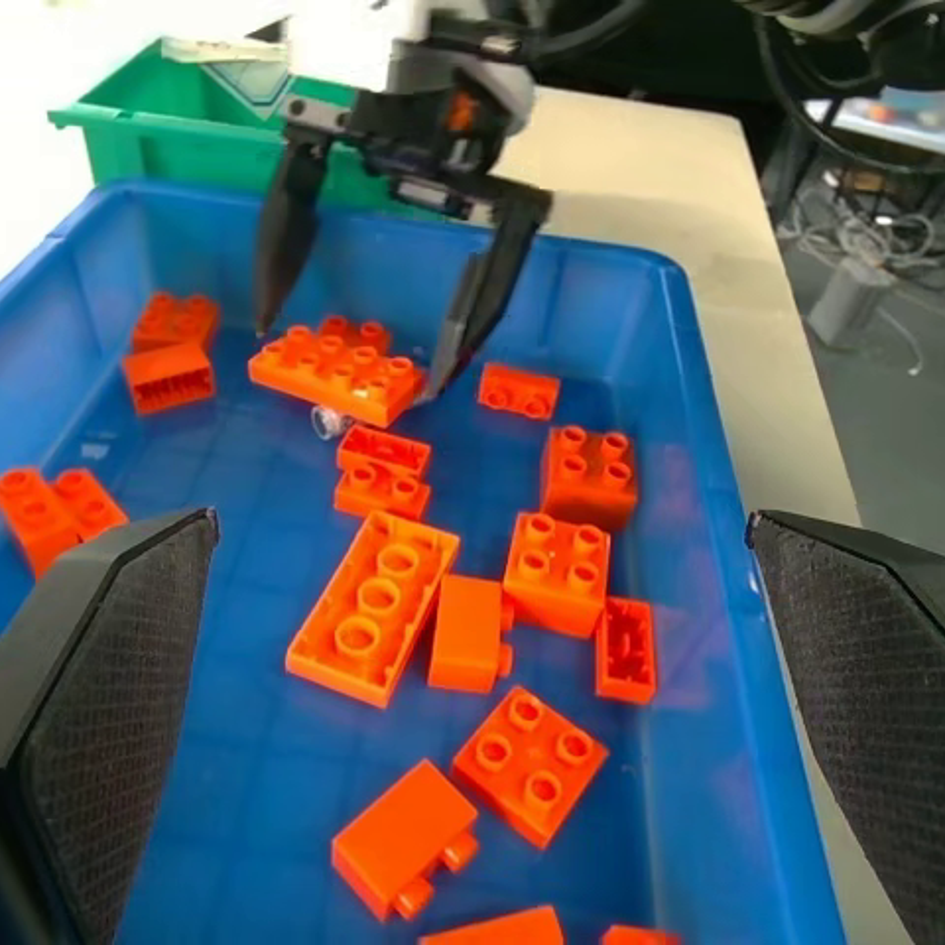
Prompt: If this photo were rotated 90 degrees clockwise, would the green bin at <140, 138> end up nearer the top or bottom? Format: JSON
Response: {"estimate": "top"}

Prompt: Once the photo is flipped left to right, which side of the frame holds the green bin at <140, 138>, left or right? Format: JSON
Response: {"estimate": "right"}

